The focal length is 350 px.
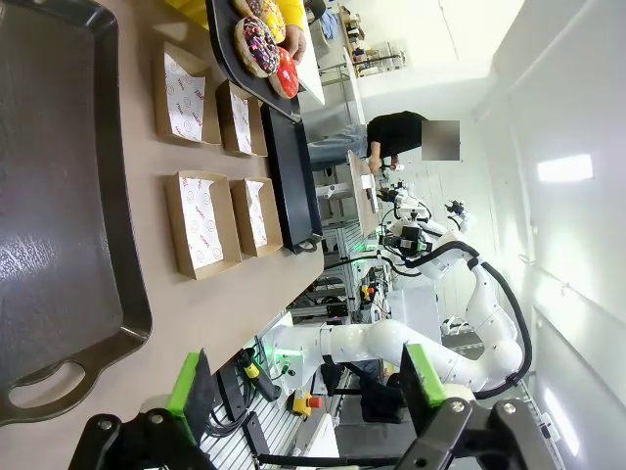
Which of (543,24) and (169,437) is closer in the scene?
(169,437)

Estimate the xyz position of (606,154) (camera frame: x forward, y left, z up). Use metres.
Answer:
(1.689, -1.930, 0.557)

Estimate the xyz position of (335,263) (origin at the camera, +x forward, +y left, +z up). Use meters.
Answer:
(2.517, -0.161, -0.175)

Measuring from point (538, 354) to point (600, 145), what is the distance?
232.7cm

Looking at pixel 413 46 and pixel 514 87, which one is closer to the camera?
pixel 514 87

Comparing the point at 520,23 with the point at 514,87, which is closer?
the point at 520,23

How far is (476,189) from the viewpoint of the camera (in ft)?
14.217

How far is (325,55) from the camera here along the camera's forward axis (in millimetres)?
3852

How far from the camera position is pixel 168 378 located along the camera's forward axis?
1.271 feet

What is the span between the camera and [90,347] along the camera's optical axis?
0.284m

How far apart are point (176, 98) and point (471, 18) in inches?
189.95

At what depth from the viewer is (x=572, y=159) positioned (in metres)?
2.178

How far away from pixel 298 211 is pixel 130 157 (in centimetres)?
59.7

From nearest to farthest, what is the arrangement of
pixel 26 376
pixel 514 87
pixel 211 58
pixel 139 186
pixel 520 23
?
pixel 26 376 < pixel 139 186 < pixel 211 58 < pixel 520 23 < pixel 514 87

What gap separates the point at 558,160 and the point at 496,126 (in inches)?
61.02

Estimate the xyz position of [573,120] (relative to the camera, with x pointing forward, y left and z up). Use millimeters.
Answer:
(2053, -1979, 896)

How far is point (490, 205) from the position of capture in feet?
14.003

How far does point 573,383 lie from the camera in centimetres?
222.1

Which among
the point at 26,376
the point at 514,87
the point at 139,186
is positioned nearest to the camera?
the point at 26,376

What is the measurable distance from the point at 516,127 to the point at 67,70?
154.92 inches

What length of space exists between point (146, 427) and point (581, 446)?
3.285 m

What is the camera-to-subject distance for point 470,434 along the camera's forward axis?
0.280ft

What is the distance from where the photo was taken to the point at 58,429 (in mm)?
222
